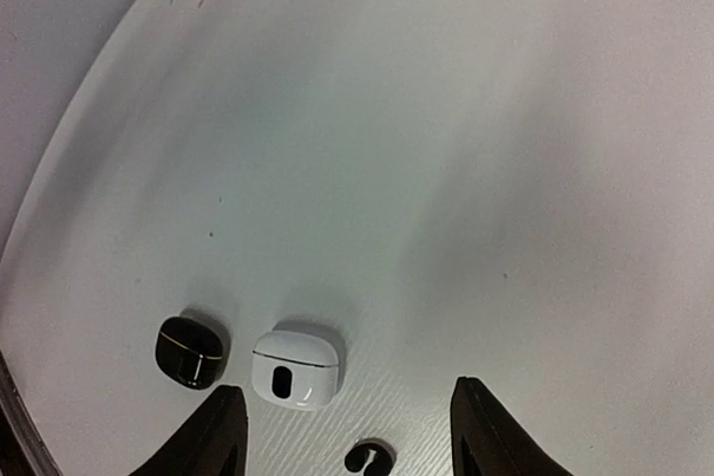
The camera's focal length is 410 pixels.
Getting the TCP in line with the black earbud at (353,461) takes five millimetres right and one hundred thirty-six millimetres down.
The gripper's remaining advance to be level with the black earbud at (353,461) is fifty-two millimetres.
